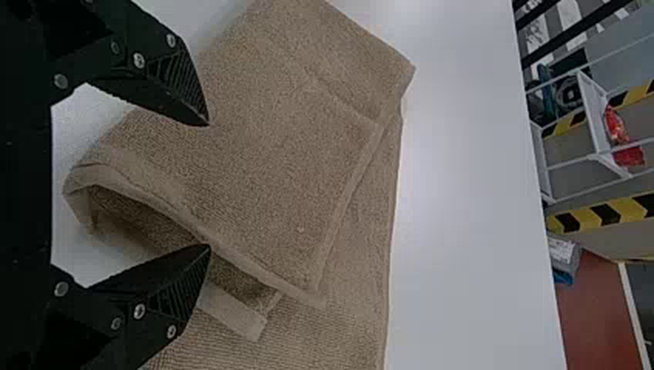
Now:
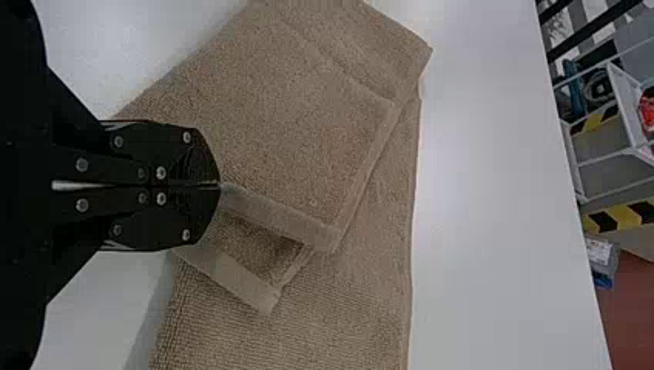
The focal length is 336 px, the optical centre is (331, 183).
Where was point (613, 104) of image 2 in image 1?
[581, 110]
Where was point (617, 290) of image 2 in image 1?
[577, 288]
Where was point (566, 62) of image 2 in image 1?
[541, 66]
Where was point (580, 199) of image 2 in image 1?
[548, 201]
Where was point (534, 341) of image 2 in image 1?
[500, 352]
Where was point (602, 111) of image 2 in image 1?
[571, 116]
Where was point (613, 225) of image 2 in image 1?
[576, 226]
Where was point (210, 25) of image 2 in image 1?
[195, 40]
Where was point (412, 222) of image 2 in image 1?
[391, 241]
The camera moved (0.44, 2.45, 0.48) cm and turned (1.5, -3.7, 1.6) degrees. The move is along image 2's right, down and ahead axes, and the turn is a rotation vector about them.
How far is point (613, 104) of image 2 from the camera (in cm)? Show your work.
In image 1: (581, 110)
Lens distortion: small
Without the rotation = (581, 110) rotated by (-1.5, 3.7, -1.6) degrees = (613, 108)
Disparity in y = 108 - 104 = 4 px, too small to triangulate
Estimated depth ≈ 197.8 cm
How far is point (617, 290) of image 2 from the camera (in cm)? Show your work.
In image 1: (577, 288)
Lens distortion: small
Without the rotation = (577, 288) rotated by (-1.5, 3.7, -1.6) degrees = (618, 296)
Disparity in y = 296 - 290 = 6 px, too small to triangulate
Estimated depth ≈ 190.5 cm
